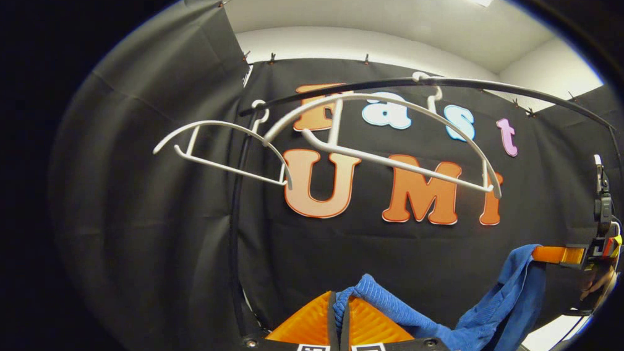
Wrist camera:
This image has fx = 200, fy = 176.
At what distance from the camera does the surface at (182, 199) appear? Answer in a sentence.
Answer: Its depth is about 62.8 centimeters.
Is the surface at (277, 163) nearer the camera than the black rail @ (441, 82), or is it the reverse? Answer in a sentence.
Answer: The black rail @ (441, 82) is in front.
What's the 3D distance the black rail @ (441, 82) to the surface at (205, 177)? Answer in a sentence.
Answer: I get 87.3 centimeters.
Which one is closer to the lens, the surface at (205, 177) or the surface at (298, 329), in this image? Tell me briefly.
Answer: Going with the surface at (298, 329).
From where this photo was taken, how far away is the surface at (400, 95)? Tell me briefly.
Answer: Looks like 90.4 centimeters.
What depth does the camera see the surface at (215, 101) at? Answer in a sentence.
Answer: I'd say 80.0 centimeters.
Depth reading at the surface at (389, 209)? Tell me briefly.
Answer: Roughly 75.6 centimeters.
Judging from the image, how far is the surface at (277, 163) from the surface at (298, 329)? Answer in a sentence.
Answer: My estimate is 84.6 centimeters.
